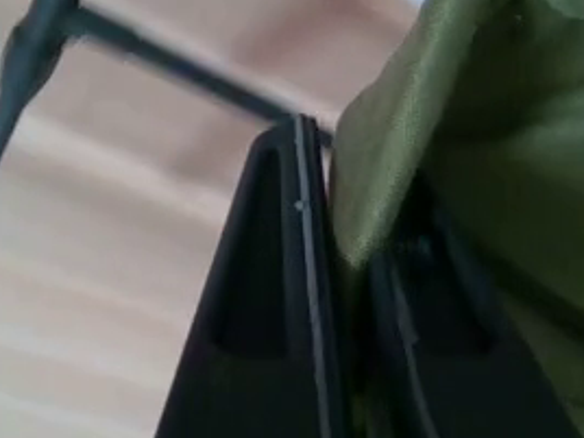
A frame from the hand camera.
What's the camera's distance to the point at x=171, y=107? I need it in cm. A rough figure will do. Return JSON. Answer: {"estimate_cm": 79}
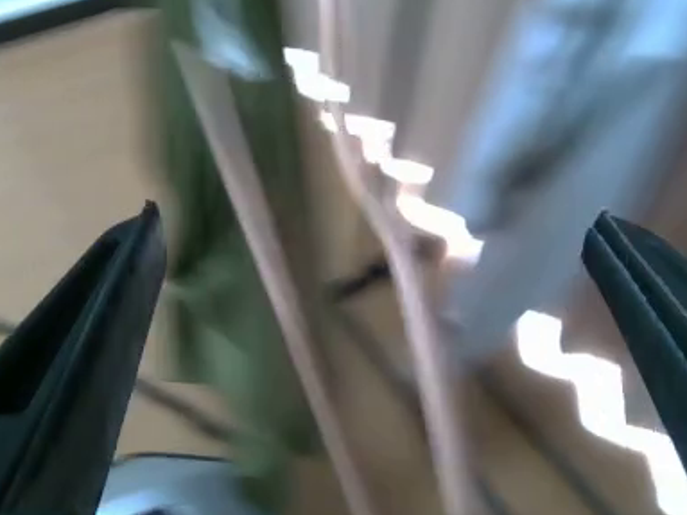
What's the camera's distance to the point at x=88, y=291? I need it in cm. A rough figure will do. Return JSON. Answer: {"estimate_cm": 11}
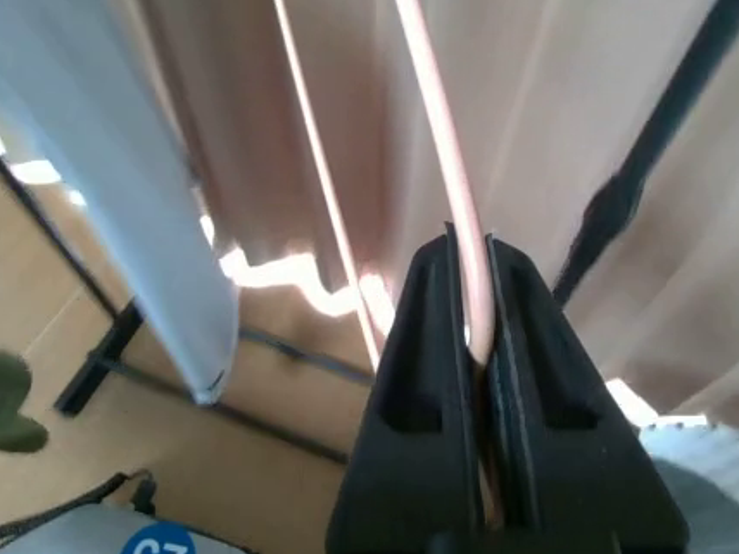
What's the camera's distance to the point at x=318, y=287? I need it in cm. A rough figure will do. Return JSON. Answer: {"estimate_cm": 118}
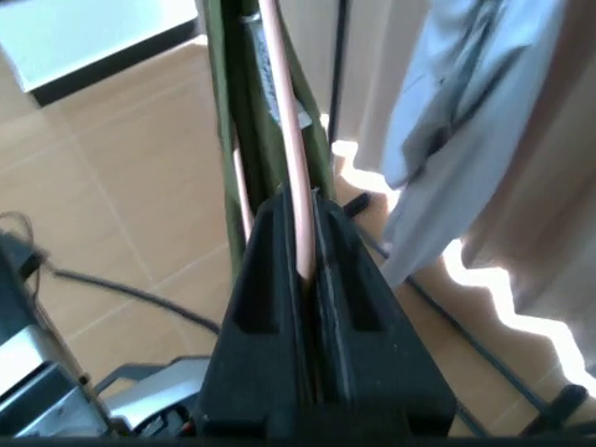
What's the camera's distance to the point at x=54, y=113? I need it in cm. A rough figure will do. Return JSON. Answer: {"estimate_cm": 166}
